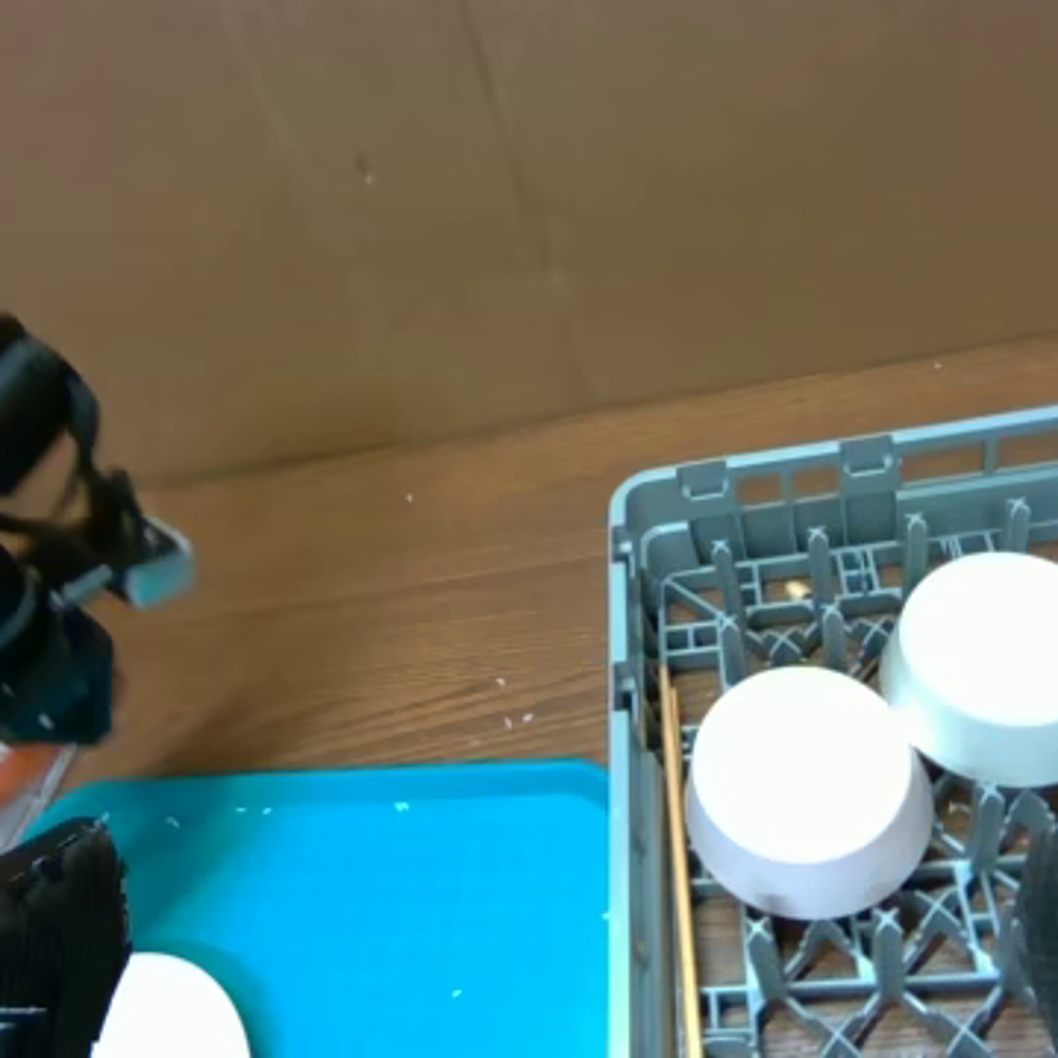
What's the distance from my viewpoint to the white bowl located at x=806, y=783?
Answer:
42.4 centimeters
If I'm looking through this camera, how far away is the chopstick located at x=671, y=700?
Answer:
56.0 centimeters
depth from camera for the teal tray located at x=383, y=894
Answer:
54.2 centimeters
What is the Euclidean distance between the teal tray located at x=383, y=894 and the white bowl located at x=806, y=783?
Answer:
26.1 centimeters
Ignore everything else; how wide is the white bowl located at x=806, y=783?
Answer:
10.8 centimeters
